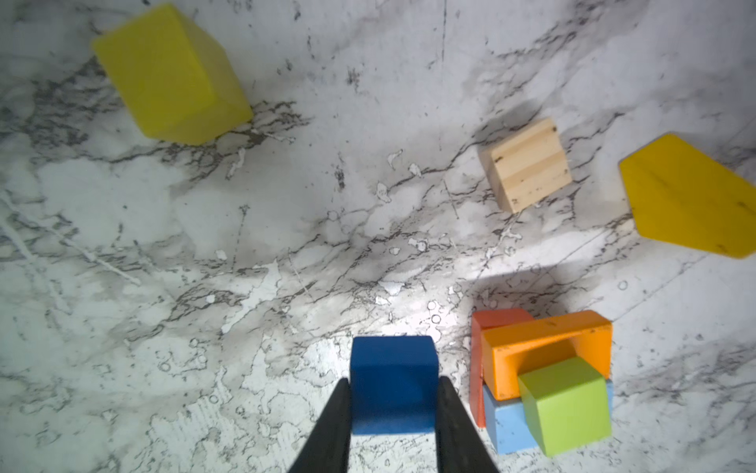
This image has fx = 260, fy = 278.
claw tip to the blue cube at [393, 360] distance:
1.5 cm.
